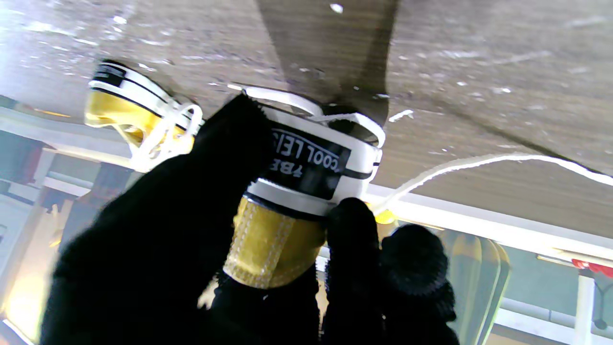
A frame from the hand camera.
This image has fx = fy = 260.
pixel column 119, row 166 camera distance: 63.7 centimeters.
pixel column 120, row 100 camera distance: 25.6 centimeters.
which nearer pixel column 456, row 124 vs pixel column 166, row 144: Pixel column 456, row 124.
viewer distance to pixel column 456, row 234: 43.9 centimeters.
